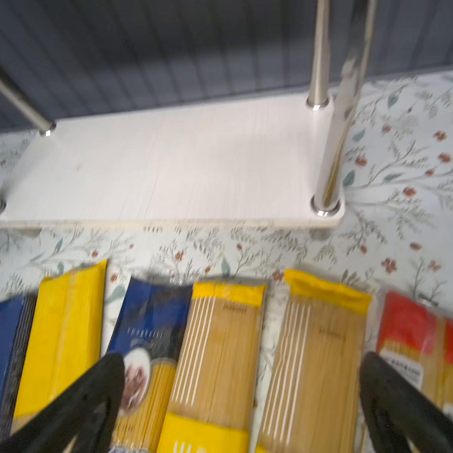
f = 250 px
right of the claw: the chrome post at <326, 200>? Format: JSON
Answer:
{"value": true}
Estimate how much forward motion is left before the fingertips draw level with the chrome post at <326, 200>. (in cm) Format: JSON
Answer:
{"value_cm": 17.5}
